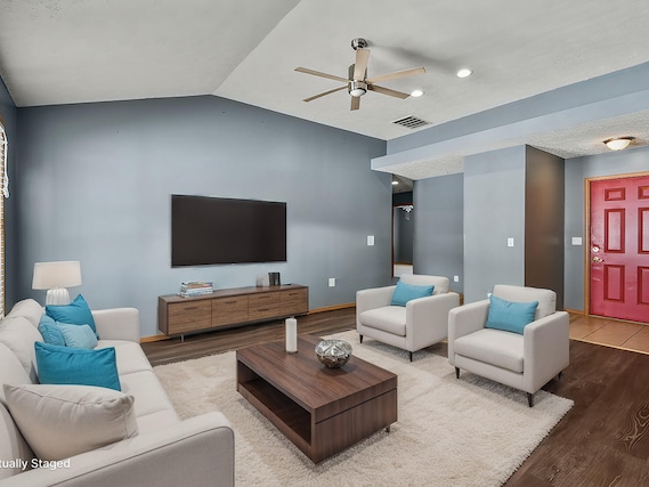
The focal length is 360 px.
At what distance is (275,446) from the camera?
6.91ft

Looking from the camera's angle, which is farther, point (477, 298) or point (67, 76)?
point (477, 298)

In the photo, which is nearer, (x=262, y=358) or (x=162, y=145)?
(x=262, y=358)

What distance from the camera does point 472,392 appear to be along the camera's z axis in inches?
108

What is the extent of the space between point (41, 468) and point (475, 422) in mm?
2265

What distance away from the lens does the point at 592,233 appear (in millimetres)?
5084

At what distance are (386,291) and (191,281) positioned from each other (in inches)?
96.0

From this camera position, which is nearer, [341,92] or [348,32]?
[348,32]

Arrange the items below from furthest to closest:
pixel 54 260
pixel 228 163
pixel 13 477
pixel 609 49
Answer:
1. pixel 228 163
2. pixel 54 260
3. pixel 609 49
4. pixel 13 477

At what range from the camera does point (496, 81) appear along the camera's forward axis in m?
3.88

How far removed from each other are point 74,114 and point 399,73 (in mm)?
3351

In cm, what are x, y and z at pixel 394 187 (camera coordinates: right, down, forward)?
(198, -159, 1015)

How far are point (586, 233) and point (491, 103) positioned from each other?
7.94 feet

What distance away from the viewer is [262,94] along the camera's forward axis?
14.8 feet

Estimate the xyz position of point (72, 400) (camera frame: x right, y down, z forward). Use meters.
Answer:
(-0.81, 0.51, 1.17)

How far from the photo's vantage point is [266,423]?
7.71ft

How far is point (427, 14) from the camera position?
273 centimetres

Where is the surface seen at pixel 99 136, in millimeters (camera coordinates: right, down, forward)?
(-2439, -1164, 3941)

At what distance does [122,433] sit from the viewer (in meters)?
1.19

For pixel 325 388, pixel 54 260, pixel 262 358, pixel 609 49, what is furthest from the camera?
pixel 54 260

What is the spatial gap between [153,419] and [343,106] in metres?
4.30

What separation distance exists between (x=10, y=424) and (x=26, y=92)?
314 centimetres

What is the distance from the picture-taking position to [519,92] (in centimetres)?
415
